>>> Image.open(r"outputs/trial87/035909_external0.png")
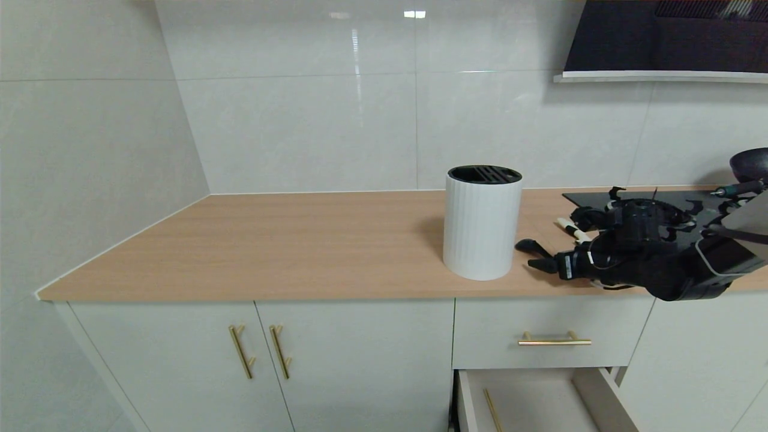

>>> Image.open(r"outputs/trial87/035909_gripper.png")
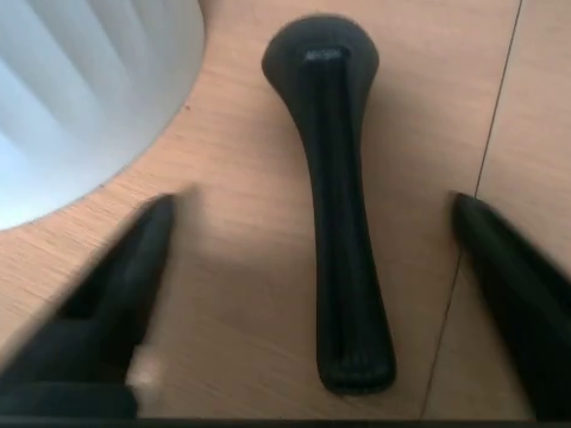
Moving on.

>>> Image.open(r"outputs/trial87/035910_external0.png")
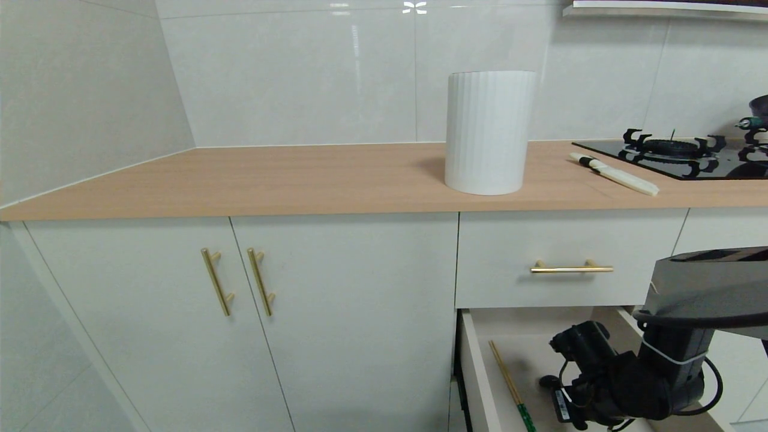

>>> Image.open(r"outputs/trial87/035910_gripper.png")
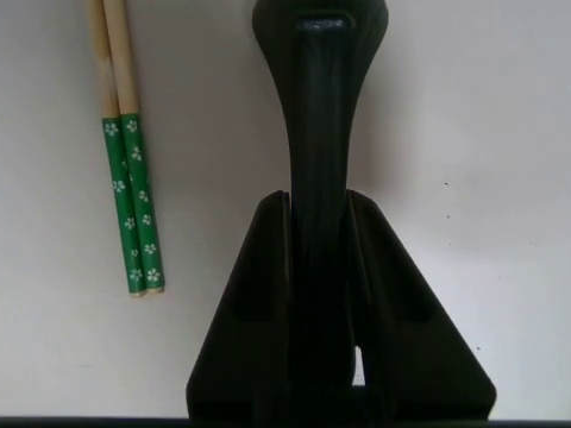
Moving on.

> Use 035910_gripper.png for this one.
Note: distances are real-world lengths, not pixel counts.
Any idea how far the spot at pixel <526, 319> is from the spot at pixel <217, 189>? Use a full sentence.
A straight line from the spot at pixel <526, 319> to the spot at pixel <217, 189> would be 15.4 centimeters long.
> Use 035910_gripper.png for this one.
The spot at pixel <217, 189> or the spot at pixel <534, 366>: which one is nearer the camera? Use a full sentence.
Between the spot at pixel <217, 189> and the spot at pixel <534, 366>, the one closer to the camera is the spot at pixel <217, 189>.
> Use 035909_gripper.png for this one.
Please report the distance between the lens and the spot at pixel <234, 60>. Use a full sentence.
The depth of the spot at pixel <234, 60> is 17.4 centimeters.
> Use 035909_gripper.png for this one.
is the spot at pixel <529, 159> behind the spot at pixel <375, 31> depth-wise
No.
